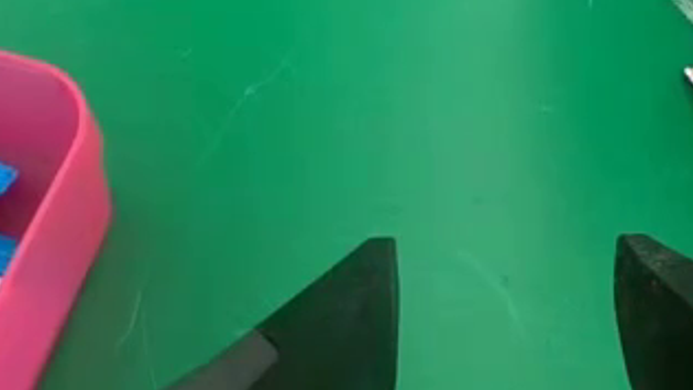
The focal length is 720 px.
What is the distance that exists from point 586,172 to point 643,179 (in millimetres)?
24

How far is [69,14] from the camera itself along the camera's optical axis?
0.925 feet

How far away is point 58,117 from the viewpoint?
0.715 feet

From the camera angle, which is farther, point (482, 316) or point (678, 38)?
point (678, 38)

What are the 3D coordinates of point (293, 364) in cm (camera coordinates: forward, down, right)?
(6.9, 1.6, -0.5)

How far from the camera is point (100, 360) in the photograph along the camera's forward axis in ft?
0.79

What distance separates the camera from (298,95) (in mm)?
275

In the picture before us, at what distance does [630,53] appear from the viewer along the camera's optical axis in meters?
0.29

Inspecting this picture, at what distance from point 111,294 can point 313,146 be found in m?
0.09

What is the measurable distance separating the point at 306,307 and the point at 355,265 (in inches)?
0.59

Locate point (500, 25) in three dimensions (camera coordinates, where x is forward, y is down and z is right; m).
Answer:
(0.291, -0.071, 0.065)

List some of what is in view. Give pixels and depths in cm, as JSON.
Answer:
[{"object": "pink plastic tray", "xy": [20, 106], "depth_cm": 21.9}]

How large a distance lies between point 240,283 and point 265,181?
0.04 metres

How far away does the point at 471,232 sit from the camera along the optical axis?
0.26 m

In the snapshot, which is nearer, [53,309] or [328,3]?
[53,309]

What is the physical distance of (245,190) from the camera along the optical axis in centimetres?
26.2

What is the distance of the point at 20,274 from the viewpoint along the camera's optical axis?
0.611ft

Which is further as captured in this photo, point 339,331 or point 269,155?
point 269,155
